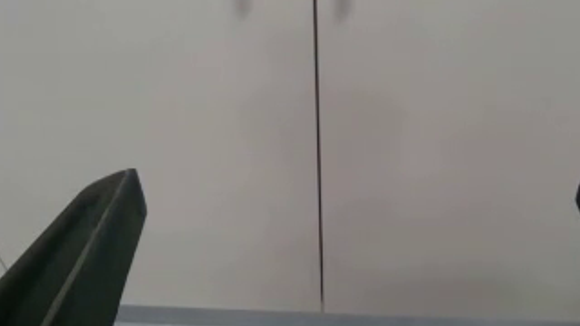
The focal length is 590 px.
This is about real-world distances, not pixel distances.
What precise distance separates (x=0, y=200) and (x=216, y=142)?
0.846 feet

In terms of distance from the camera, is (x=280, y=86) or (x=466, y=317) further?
(x=466, y=317)

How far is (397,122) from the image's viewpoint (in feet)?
1.780

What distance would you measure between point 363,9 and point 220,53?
0.127m

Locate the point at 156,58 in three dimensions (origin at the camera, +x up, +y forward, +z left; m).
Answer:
(0.089, 0.521, 0.116)

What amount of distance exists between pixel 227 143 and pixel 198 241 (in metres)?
0.144

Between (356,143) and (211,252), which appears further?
(211,252)

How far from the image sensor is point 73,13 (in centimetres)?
50.1

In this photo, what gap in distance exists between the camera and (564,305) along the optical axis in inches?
26.88

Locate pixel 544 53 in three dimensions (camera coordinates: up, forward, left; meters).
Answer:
(0.092, 0.488, -0.212)

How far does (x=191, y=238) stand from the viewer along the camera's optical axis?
25.89 inches

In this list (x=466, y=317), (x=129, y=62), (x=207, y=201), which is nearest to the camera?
(x=129, y=62)

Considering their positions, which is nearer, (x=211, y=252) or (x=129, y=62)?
(x=129, y=62)

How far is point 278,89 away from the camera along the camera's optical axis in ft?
1.741

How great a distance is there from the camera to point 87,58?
0.527 metres

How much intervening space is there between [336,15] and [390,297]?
36.7 cm

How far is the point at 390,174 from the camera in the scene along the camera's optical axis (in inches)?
22.85

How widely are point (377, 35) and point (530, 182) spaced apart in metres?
0.223

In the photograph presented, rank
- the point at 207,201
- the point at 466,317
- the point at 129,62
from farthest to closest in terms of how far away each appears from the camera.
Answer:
the point at 466,317, the point at 207,201, the point at 129,62

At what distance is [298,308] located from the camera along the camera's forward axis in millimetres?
722

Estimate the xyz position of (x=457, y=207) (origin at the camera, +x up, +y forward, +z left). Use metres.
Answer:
(-0.047, 0.601, -0.173)

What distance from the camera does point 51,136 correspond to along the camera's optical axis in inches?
22.98

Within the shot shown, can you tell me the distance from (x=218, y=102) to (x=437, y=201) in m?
0.243
